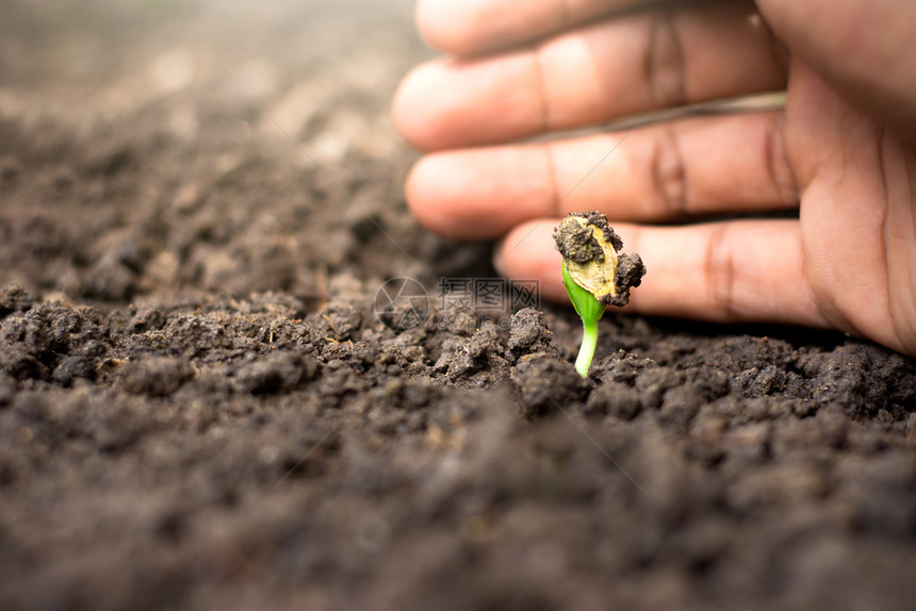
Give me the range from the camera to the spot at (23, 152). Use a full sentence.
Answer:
Seen from the camera, the spot at (23, 152) lies at a depth of 8.6 inches.
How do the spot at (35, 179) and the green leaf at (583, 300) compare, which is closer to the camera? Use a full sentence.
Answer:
Checking the spot at (35, 179) against the green leaf at (583, 300), the one with less depth is the green leaf at (583, 300).
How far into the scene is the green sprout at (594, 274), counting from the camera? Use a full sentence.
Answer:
The picture puts the green sprout at (594, 274) at a depth of 5.7 inches.
